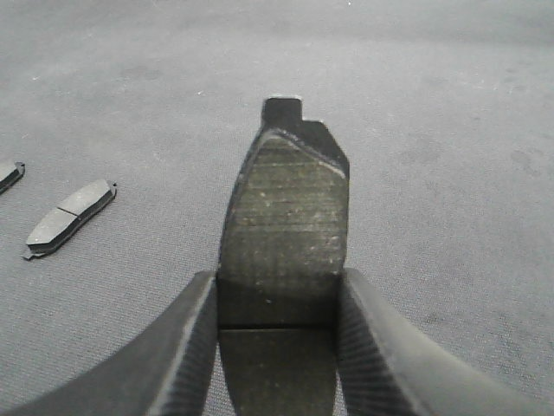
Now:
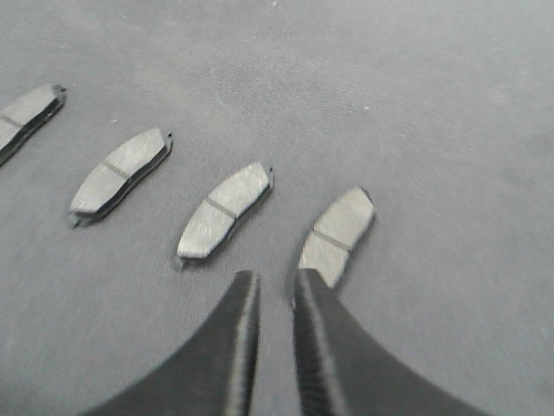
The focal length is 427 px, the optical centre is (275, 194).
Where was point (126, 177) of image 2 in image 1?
[76, 215]
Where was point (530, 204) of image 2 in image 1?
[404, 195]
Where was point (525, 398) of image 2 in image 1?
[415, 326]
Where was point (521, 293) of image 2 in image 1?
[404, 254]
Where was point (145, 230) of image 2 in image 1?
[93, 254]
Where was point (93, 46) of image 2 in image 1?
[49, 134]
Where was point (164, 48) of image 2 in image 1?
[110, 128]
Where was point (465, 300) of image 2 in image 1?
[361, 265]
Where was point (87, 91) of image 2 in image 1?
[44, 164]
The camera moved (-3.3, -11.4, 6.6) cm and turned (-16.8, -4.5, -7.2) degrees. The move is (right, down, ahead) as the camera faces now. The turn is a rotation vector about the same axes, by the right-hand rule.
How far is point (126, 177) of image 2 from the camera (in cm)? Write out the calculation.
In image 1: (76, 215)
Lens distortion: small
Corrected for the turn = (76, 215) rotated by (16.8, 4.5, 7.2) degrees = (116, 66)
Disparity in y = 66 - 177 = -111 px
Pixels from centre = 66 - 194 = -128 px
Depth = (focal length × move down - pixels from centre × move ahead) / disparity = (427 × (-11.4) - (-128) × 6.6) / (-111) = (-4867.8 - (-844.8)) / (-111) = -4023 / (-111) = 36.2 cm
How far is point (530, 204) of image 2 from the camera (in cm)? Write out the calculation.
In image 1: (404, 195)
Lens distortion: small
Corrected for the turn = (404, 195) rotated by (16.8, 4.5, 7.2) degrees = (454, 85)
Disparity in y = 85 - 204 = -119 px
Pixels from centre = 85 - 194 = -109 px
Depth = (focal length × move down - pixels from centre × move ahead) / disparity = (427 × (-11.4) - (-109) × 6.6) / (-119) = (-4867.8 - (-719.4)) / (-119) = -4148.4 / (-119) = 34.9 cm
